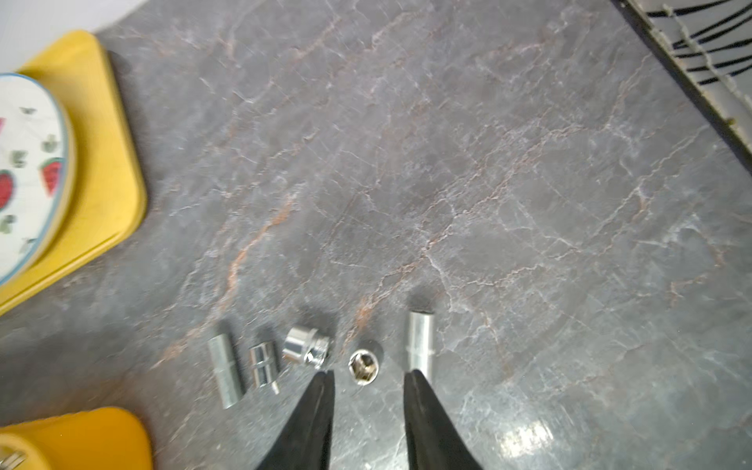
**Question:** Along the direction of approach, how far does the shorter socket seen at (306, 345) lie ahead of the tips in cm? Leave out the unit.
**Answer:** 6.3

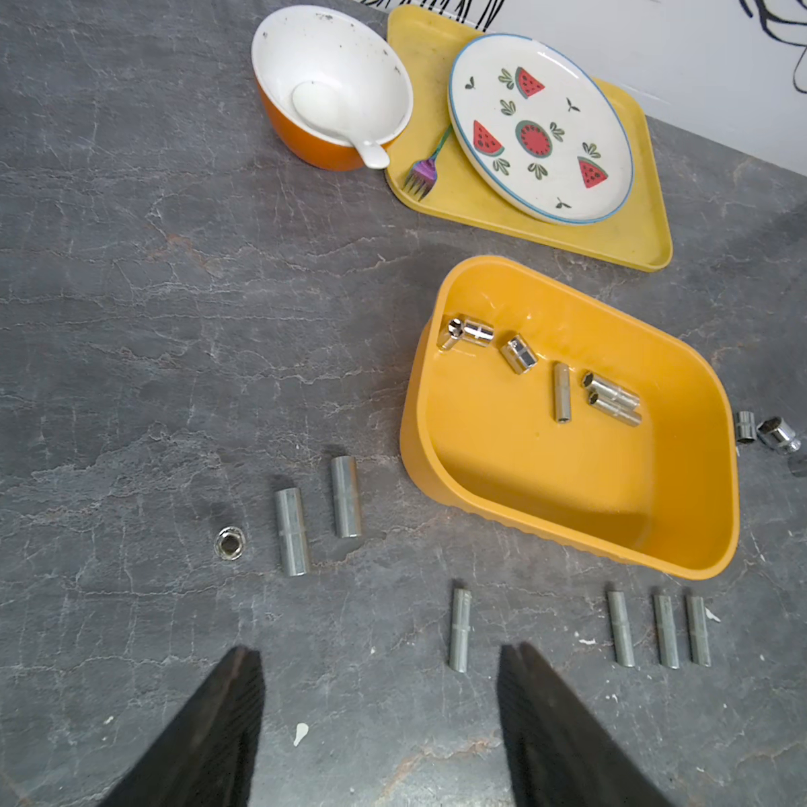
**Question:** Along the direction of approach, how far does the fork seen at (421, 180) lie ahead of the tips in cm? Leave out the unit.
**Answer:** 35.9

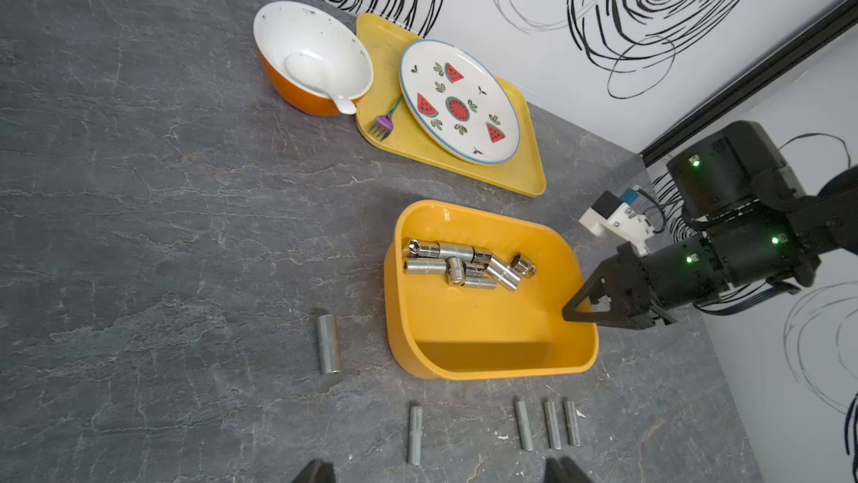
**Question:** Along the direction of approach, how far does the thin socket seen at (327, 321) lie ahead of the tips in cm? Leave out the unit.
**Answer:** 19.0

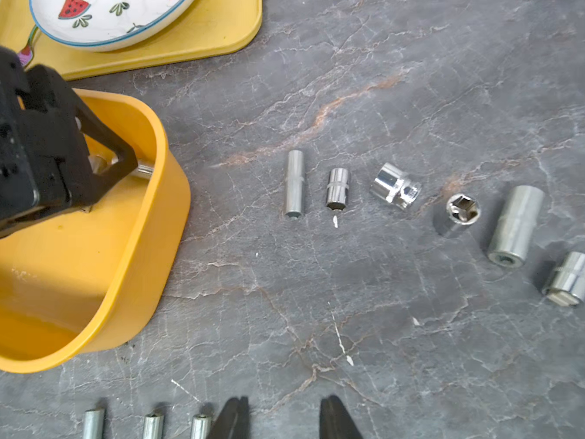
**Question:** Along the direction of approach, how far does the yellow tray seen at (220, 22) lie ahead of the tips in cm? Leave out the unit.
**Answer:** 28.3

